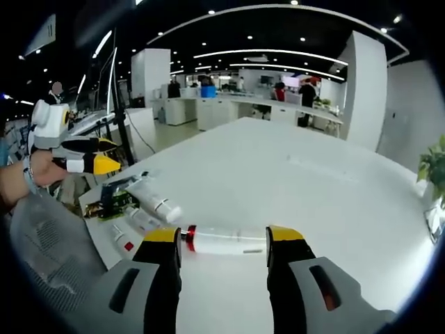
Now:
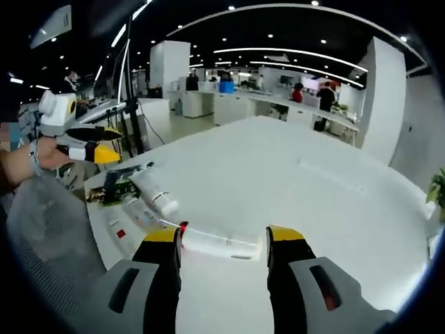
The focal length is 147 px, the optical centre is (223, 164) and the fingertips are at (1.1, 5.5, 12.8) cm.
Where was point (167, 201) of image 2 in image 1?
[169, 208]
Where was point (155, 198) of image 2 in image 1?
[157, 207]
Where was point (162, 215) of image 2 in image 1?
[167, 222]
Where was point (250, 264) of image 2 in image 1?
[256, 260]
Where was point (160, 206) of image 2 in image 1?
[163, 214]
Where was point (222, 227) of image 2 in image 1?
[227, 226]
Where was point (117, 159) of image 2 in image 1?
[118, 168]
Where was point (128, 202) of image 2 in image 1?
[130, 213]
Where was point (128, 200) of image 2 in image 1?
[130, 211]
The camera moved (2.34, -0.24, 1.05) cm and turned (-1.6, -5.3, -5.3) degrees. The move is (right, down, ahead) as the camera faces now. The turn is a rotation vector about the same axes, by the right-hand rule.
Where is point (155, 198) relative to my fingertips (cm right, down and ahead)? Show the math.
Same point in image 1: (157, 207)
Lens distortion: small
Corrected for the turn = (157, 207) rotated by (1.6, 5.3, 5.3) degrees = (170, 196)
Disparity in x = 170 - 155 = 15 px
Pixels from centre = 170 - 223 = -53 px
Depth = (focal length · move right - pixels from centre · move ahead) / disparity = (147 · 2.34 - (-53) · 1.05) / 15 = (343.98 - (-55.65)) / 15 = 399.63 / 15 = 26.6 cm
Right of the camera ≈ -13.6 cm
Down from the camera ≈ 6.8 cm
From the fingertips = (right, down, depth) - fingertips = (-13.6, 6.8, 26.6) - (1.1, 5.5, 12.8) = (-14.7, 1.3, 13.8) cm
Would closing now pinch that exact spot? no
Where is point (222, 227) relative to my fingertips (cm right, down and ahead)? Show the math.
Same point in image 1: (227, 226)
Lens distortion: small
Corrected for the turn = (227, 226) rotated by (1.6, 5.3, 5.3) degrees = (235, 222)
Disparity in x = 235 - 222 = 13 px
Pixels from centre = 235 - 223 = 12 px
Depth = (focal length · move right - pixels from centre · move ahead) / disparity = (147 · 2.34 - 12 · 1.05) / 13 = (343.98 - 12.6) / 13 = 331.38 / 13 = 25.5 cm
Right of the camera ≈ -0.2 cm
Down from the camera ≈ 11.6 cm
From the fingertips = (right, down, depth) - fingertips = (-0.2, 11.6, 25.5) - (1.1, 5.5, 12.8) = (-1.3, 6.1, 12.7) cm
Would closing now pinch that exact spot? no
